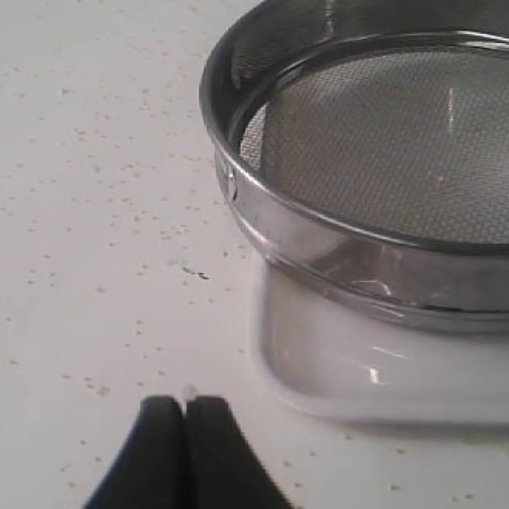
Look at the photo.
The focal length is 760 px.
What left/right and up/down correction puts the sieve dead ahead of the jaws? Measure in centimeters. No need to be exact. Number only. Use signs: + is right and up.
[12, 0]

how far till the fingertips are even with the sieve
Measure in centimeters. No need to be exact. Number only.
24

